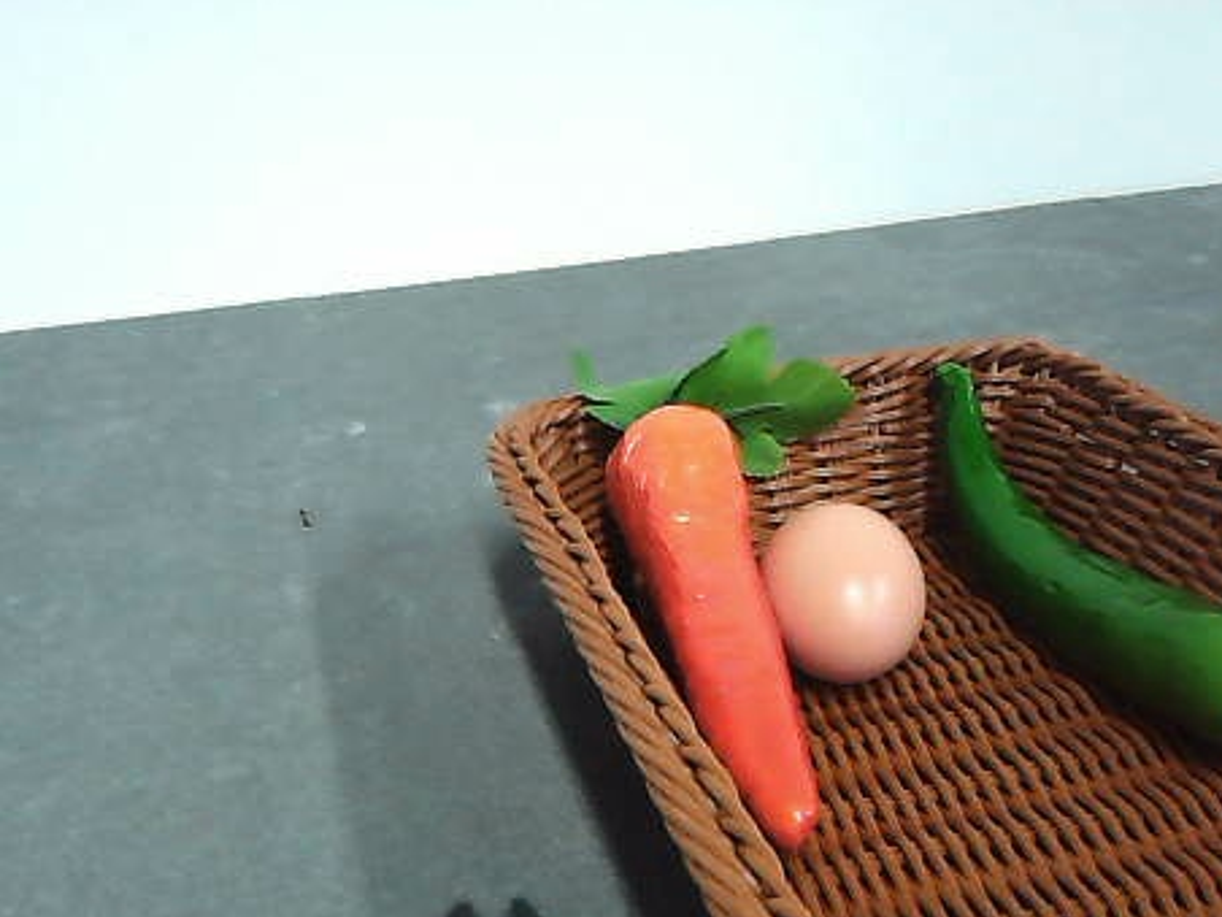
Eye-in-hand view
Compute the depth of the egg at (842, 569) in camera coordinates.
I'd say 32.6 centimetres.

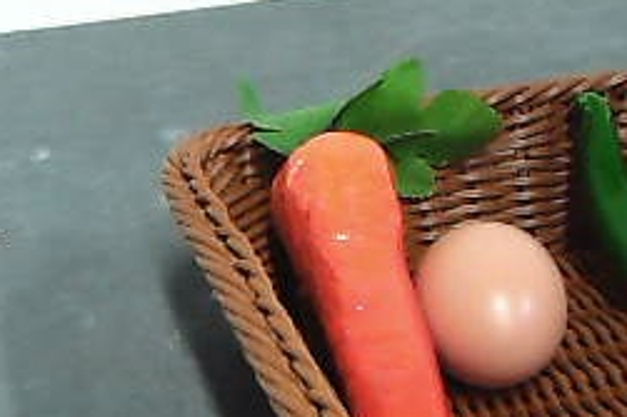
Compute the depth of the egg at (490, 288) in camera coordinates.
I'd say 32.5 centimetres.

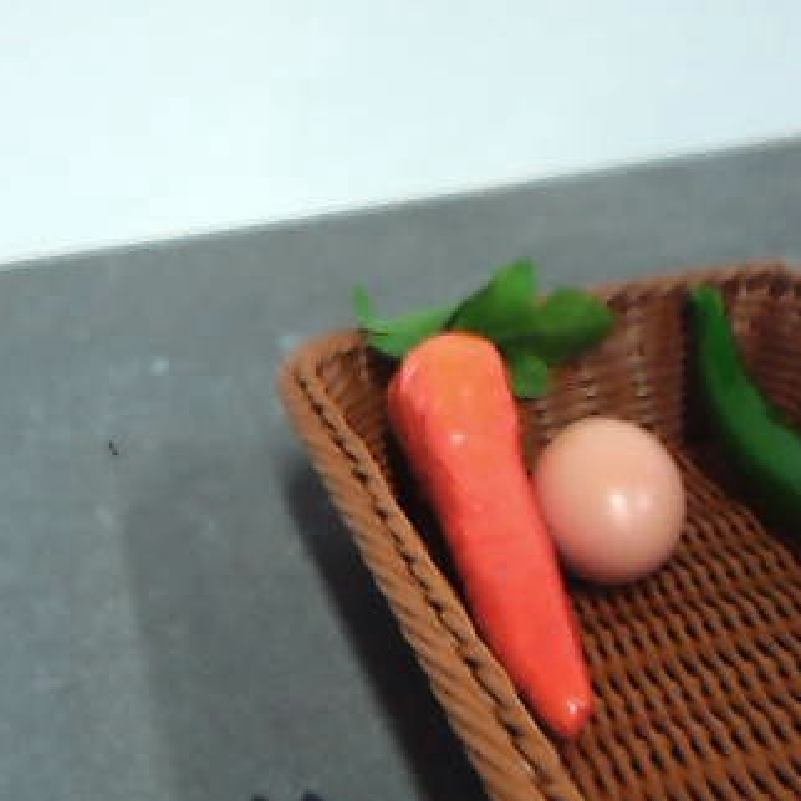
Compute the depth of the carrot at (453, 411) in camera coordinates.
I'd say 33.8 centimetres.

